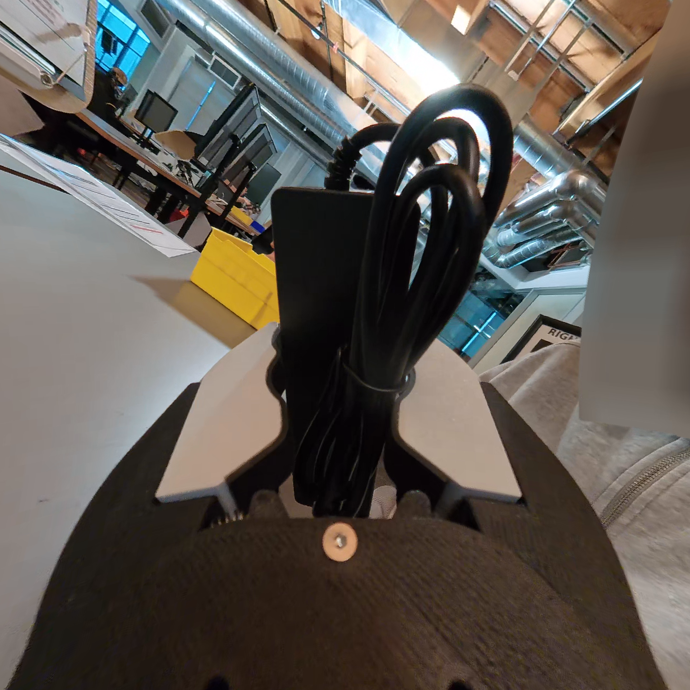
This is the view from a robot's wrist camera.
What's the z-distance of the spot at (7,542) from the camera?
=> The spot at (7,542) sits about 12 centimetres away.
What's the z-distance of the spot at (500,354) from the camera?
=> The spot at (500,354) sits about 363 centimetres away.
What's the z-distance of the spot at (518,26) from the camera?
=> The spot at (518,26) sits about 234 centimetres away.
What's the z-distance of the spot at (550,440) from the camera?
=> The spot at (550,440) sits about 30 centimetres away.
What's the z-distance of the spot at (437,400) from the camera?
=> The spot at (437,400) sits about 8 centimetres away.
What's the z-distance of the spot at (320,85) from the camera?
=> The spot at (320,85) sits about 420 centimetres away.
